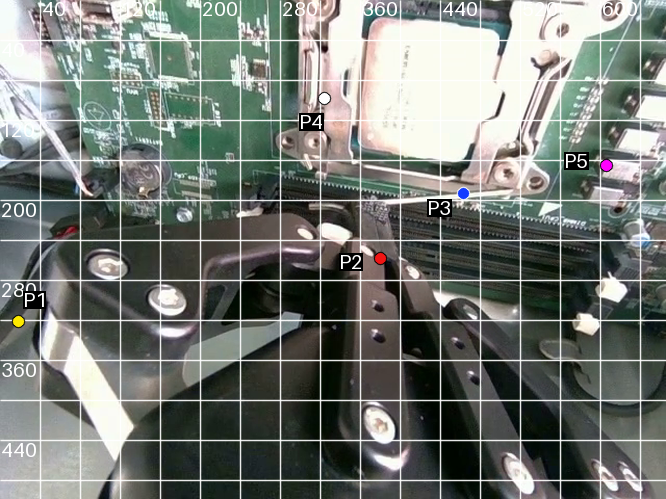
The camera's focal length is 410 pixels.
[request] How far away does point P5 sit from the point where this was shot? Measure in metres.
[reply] 0.134 m
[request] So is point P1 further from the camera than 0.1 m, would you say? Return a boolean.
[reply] true
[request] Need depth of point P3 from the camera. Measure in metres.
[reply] 0.156 m
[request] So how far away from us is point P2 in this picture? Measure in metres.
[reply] 0.123 m
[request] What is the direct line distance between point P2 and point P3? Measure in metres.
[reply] 0.055 m
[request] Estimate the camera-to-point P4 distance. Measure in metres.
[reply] 0.141 m
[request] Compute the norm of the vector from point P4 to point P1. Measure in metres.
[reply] 0.147 m
